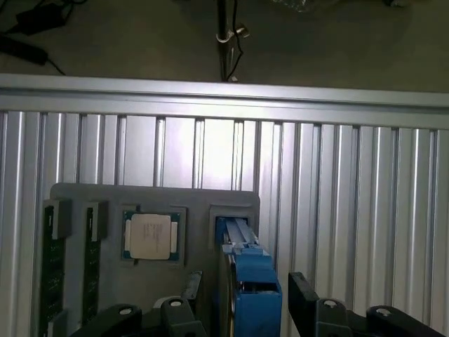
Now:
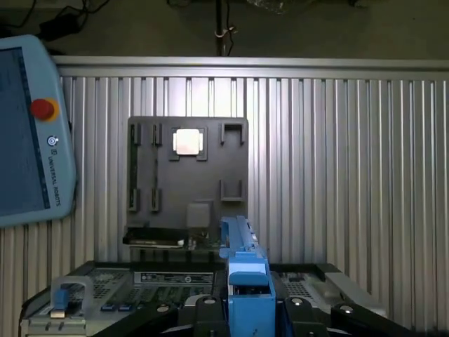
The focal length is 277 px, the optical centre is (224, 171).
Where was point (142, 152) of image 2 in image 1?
[72, 247]
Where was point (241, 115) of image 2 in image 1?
[249, 186]
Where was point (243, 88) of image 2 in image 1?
[255, 139]
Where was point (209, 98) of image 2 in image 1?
[195, 154]
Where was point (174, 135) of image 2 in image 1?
[127, 222]
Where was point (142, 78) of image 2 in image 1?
[82, 116]
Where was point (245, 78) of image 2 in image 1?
[258, 121]
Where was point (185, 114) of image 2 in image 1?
[153, 180]
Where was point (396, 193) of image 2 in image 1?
out of view
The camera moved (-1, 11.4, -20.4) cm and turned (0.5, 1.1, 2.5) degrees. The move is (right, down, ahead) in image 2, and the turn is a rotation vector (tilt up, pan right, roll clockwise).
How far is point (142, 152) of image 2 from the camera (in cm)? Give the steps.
Match in image 1: (72, 247)
Lens distortion: small
With the camera's turn undone = (72, 247) rotated by (-0.5, -1.1, -2.5) degrees = (68, 257)
Shift in y = 257 - 152 = 105 px
Pixels from centre = 257 - 171 = 86 px
Depth = (focal length * move down - pixels from centre * move ahead) / shift = (277 * 11.4 - 86 * (-20.4)) / 105 = (3157.8 - (-1754.4)) / 105 = 4912.2 / 105 = 46.8 cm
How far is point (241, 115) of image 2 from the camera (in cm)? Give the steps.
Match in image 1: (249, 186)
Lens distortion: small
With the camera's turn undone = (249, 186) rotated by (-0.5, -1.1, -2.5) degrees = (244, 187)
Shift in y = 187 - 115 = 72 px
Pixels from centre = 187 - 171 = 16 px
Depth = (focal length * move down - pixels from centre * move ahead) / shift = (277 * 11.4 - 16 * (-20.4)) / 72 = (3157.8 - (-326.4)) / 72 = 3484.2 / 72 = 48.4 cm
